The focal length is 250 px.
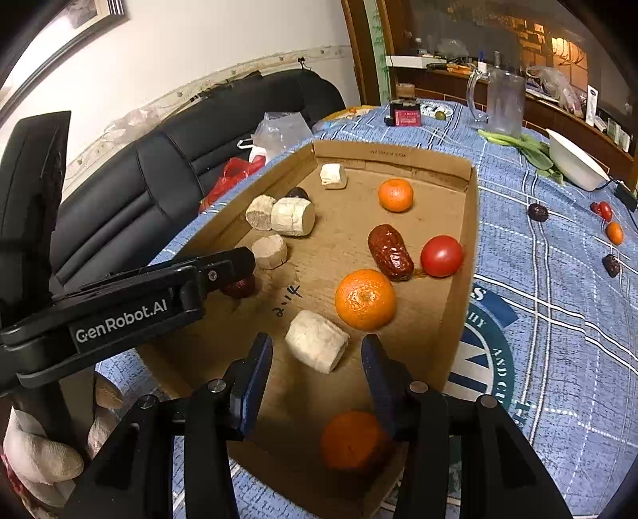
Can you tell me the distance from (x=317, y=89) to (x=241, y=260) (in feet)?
4.133

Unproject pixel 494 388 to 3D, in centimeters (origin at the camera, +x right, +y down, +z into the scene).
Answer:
(10.9, 6.9, 10.8)

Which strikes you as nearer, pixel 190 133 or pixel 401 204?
pixel 401 204

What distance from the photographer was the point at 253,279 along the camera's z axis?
185 millimetres

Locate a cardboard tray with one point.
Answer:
(471, 224)

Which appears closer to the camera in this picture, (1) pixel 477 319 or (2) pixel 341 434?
(2) pixel 341 434

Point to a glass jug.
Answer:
(505, 104)

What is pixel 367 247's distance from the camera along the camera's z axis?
7.67 inches

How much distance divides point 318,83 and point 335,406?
4.439ft

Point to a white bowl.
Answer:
(574, 166)

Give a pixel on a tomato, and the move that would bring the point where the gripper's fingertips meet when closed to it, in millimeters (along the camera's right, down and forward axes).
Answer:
[442,256], offset (84, -49, 20)

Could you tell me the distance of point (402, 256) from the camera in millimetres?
158

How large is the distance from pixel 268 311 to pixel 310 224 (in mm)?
85

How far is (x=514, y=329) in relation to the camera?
12.7 cm

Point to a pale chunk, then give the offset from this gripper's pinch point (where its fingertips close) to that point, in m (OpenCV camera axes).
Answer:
(317, 346), offset (0.000, 0.000, -0.006)

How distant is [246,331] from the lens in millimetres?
165

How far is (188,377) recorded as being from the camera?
0.147m

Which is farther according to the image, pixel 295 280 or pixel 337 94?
pixel 337 94

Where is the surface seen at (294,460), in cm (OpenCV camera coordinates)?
(-1.2, 10.2, 10.6)

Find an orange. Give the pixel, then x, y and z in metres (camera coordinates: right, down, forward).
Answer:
[366,300], at (0.028, 0.014, 0.134)

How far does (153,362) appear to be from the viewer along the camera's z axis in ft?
0.428

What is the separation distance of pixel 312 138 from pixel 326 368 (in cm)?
35.9

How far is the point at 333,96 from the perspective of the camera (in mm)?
1056
